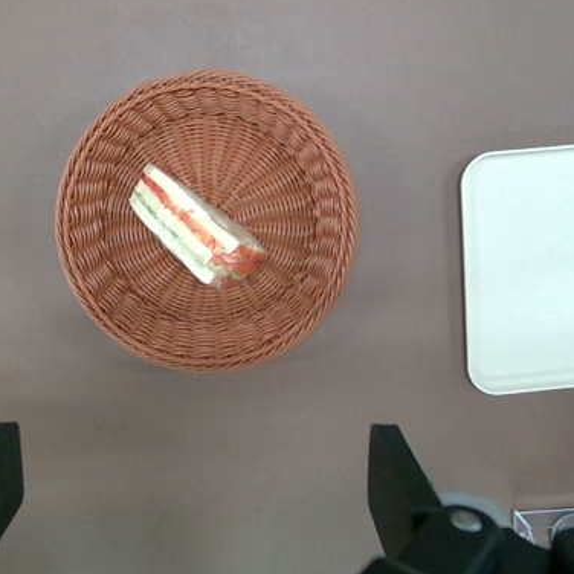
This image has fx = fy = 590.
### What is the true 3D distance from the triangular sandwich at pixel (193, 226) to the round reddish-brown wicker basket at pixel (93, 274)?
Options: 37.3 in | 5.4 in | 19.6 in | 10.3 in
5.4 in

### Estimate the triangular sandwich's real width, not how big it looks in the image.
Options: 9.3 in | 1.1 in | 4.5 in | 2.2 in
2.2 in

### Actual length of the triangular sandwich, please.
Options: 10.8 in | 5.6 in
5.6 in

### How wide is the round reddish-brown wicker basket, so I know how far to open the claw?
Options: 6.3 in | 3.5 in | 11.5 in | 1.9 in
11.5 in

